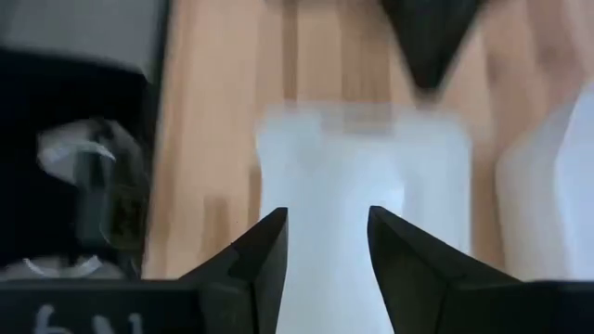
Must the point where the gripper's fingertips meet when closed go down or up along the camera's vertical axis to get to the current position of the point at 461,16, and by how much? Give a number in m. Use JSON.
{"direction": "up", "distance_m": 0.104}

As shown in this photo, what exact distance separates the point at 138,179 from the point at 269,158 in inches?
5.24

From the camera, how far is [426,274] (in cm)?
6.4

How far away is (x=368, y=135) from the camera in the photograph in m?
0.300

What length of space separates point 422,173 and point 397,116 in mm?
62

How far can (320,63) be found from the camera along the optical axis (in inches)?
12.96

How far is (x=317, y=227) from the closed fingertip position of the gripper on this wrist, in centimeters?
17.8

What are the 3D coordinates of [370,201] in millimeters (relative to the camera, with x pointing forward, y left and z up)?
(283, -70, -32)

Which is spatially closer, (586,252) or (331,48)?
(586,252)

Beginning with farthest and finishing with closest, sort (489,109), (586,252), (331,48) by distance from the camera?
(331,48)
(489,109)
(586,252)

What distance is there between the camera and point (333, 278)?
0.269 metres

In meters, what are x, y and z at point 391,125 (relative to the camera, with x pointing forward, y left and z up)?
(0.299, -0.095, 0.042)

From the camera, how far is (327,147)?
30.2 centimetres

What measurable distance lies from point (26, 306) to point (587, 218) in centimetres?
35.4

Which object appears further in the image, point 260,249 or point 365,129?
point 365,129

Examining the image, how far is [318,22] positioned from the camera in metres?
0.344

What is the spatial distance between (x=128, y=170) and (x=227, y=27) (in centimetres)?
20.3

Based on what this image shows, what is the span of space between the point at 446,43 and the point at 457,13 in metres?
0.016

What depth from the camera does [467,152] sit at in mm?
282

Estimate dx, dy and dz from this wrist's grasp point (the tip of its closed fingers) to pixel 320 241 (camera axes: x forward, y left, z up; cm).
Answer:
(17.0, -1.2, -5.0)

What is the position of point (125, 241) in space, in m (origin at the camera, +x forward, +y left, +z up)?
(0.269, 0.154, -0.067)

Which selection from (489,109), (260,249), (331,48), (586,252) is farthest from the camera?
(331,48)

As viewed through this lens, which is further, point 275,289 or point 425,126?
point 425,126

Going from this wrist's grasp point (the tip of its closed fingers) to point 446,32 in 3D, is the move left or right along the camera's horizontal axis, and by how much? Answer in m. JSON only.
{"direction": "right", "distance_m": 0.075}

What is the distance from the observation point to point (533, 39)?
30.2 centimetres

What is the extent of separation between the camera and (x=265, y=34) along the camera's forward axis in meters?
0.350

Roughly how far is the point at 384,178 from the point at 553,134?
0.508 ft
